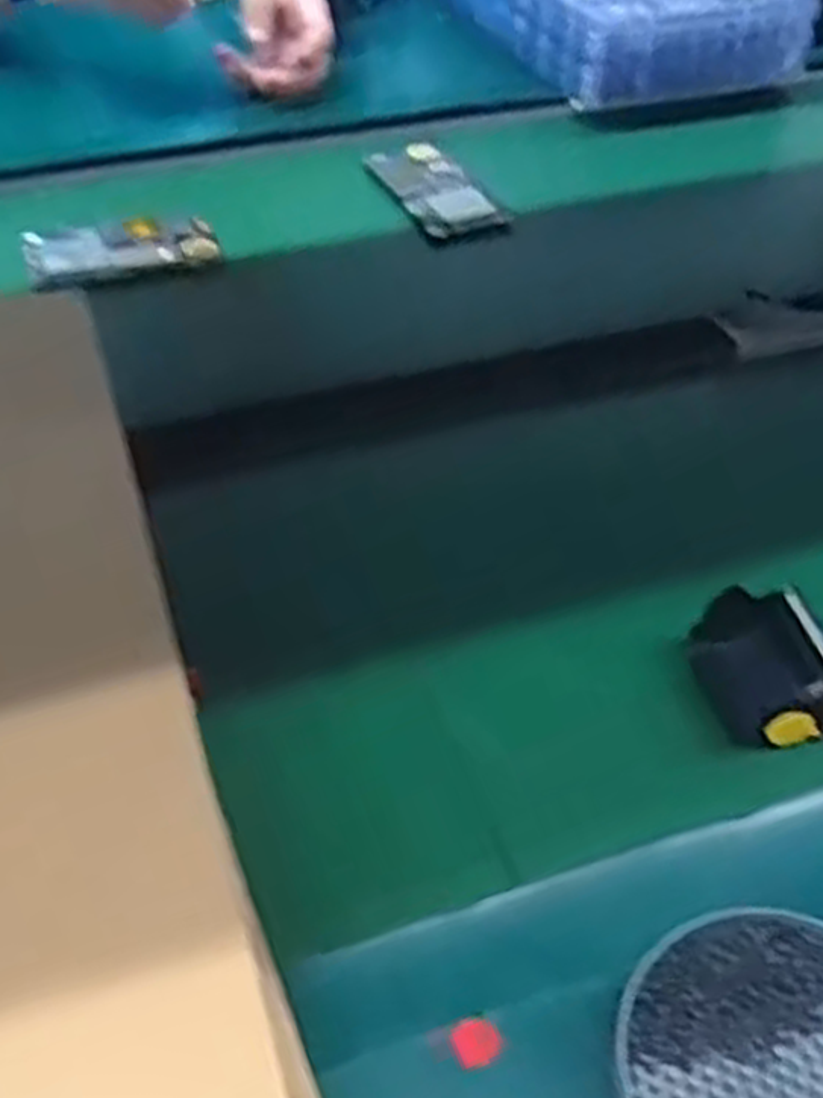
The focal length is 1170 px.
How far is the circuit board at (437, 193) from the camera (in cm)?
84.9
